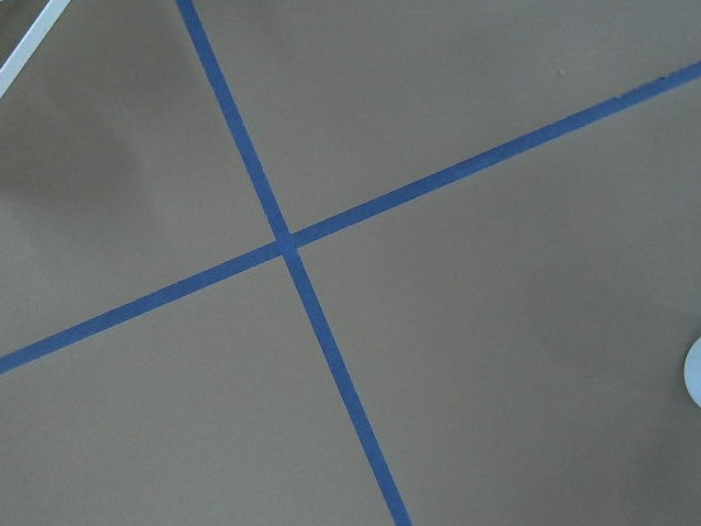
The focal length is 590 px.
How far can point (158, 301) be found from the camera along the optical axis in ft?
1.255

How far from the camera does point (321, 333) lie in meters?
0.378

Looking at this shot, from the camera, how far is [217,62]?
1.274 feet

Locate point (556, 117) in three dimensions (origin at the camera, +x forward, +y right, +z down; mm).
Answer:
(378, 133, -94)

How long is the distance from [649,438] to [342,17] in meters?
0.335

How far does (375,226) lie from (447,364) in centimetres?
9.9

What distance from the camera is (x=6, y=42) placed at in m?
0.391

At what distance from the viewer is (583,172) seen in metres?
0.376

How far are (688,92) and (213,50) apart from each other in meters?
0.308

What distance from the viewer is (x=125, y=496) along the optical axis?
1.242 feet

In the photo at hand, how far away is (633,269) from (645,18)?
16.3 cm

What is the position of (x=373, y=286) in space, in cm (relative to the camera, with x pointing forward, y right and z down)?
(37.8, 1.5, 1.5)

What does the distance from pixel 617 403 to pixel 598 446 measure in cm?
3.0

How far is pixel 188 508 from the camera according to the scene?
1.236 feet

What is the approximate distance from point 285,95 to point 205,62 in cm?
5.6

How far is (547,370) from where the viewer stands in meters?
0.372

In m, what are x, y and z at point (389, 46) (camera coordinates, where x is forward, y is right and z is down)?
(0.385, 0.025, -0.140)

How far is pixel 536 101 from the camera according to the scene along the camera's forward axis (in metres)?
0.379
